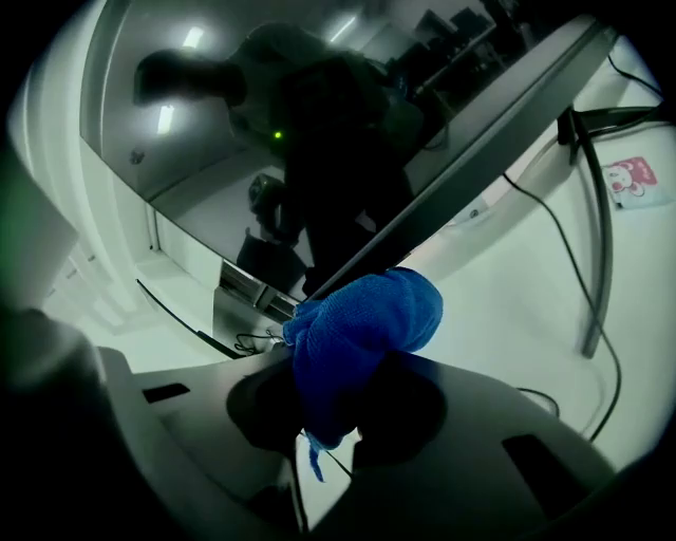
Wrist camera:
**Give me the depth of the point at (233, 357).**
The depth is 34.7 cm.

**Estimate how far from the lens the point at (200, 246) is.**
Approximately 70.5 cm.

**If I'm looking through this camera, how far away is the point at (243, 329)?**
It's 43.8 cm away.

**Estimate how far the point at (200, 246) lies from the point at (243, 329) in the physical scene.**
I get 60.7 cm.

